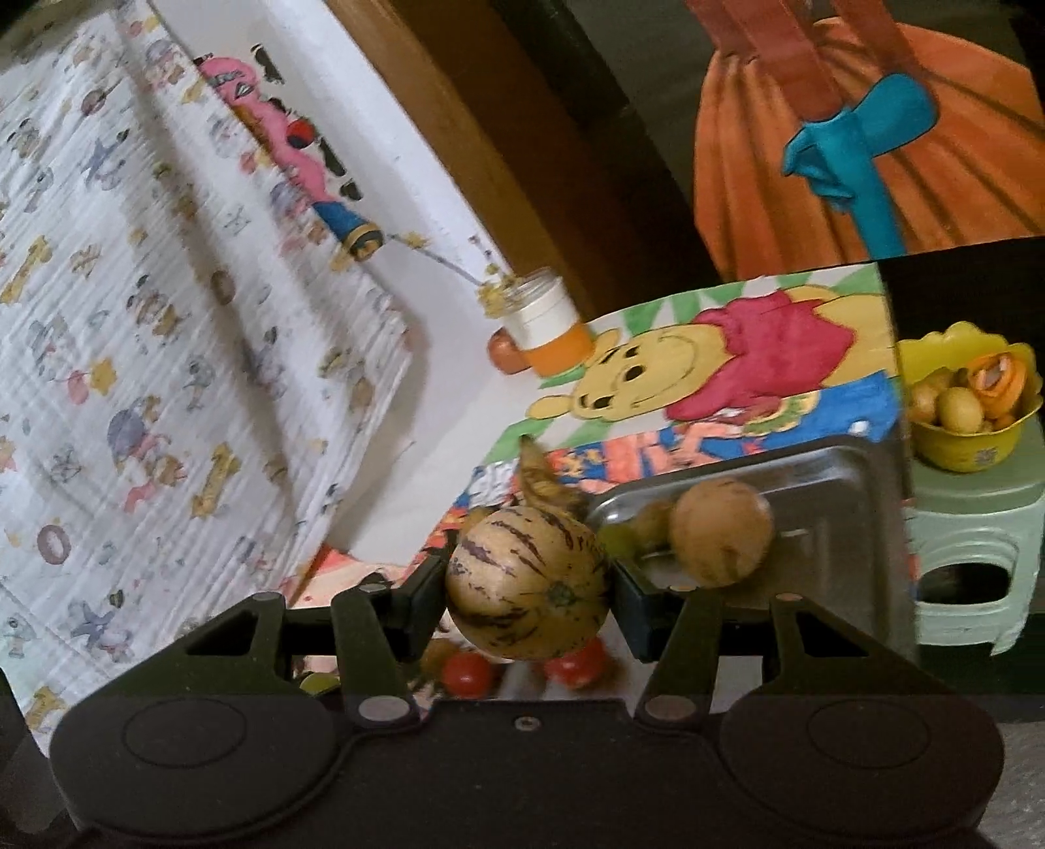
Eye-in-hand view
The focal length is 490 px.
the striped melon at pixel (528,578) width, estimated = 4.0 cm
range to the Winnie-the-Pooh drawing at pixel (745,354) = 37.2 cm
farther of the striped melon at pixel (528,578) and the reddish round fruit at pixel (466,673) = the reddish round fruit
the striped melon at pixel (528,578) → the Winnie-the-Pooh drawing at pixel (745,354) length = 33.5 cm
